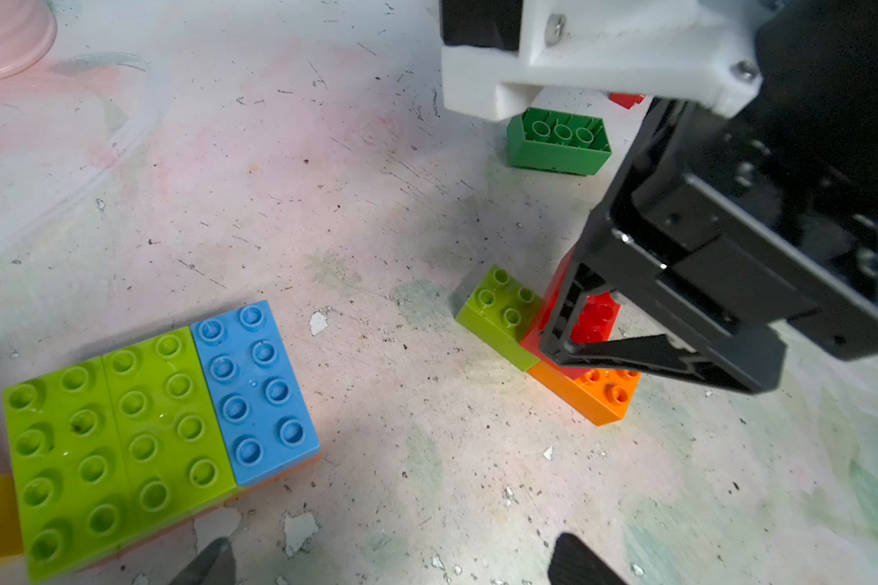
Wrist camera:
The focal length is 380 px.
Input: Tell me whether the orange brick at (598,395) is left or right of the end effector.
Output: right
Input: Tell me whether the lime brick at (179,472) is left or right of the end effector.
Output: left
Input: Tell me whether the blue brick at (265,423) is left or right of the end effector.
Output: left
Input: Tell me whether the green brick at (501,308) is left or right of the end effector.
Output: right
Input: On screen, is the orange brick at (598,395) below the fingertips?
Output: no
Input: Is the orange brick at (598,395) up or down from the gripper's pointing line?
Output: down
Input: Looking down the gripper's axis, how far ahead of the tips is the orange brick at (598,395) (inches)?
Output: around 3.6 in
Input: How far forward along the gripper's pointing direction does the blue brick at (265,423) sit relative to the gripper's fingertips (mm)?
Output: around 50 mm
